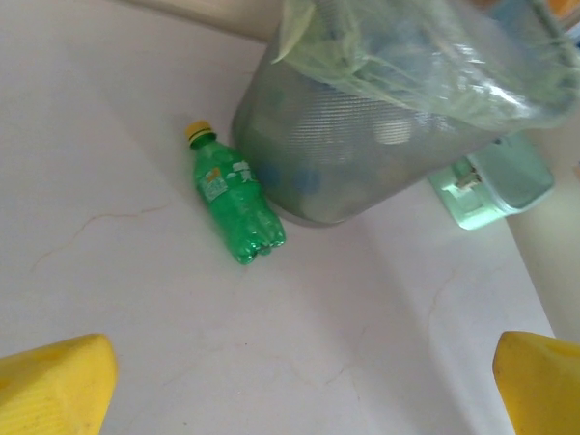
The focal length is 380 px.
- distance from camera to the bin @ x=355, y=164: 14.0 inches.
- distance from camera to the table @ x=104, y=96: 16.4 inches.
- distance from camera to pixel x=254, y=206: 15.2 inches.
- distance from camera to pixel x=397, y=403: 17.2 inches.
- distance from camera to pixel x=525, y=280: 26.1 inches.
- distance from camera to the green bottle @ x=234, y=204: 15.1 inches.
